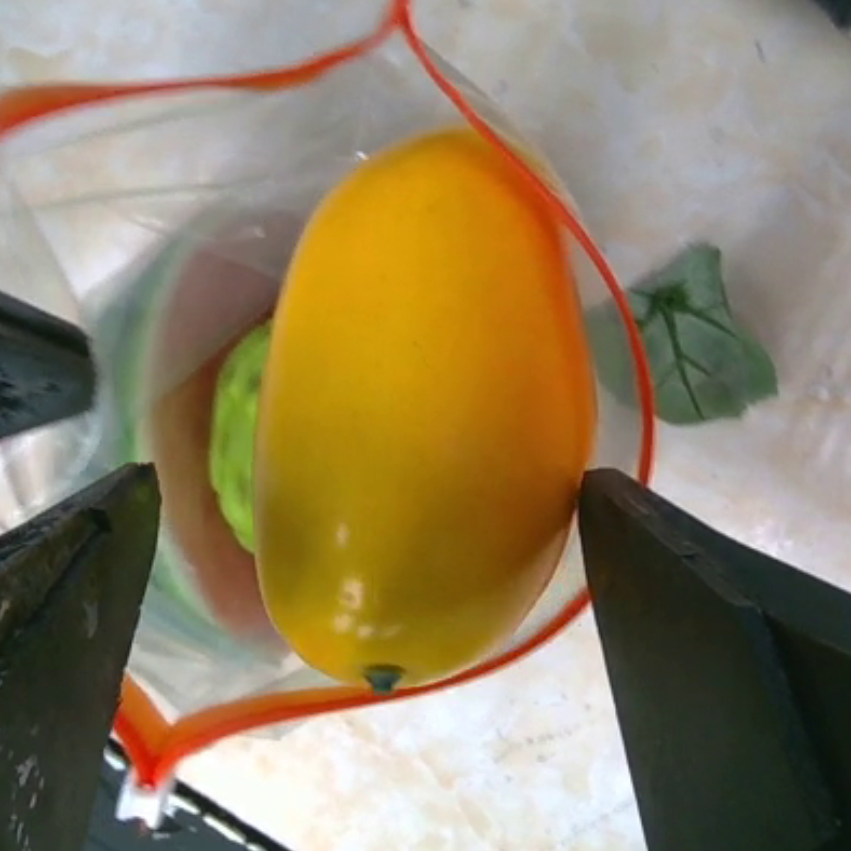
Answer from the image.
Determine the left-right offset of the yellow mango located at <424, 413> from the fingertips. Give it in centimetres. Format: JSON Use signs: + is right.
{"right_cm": 0.9}
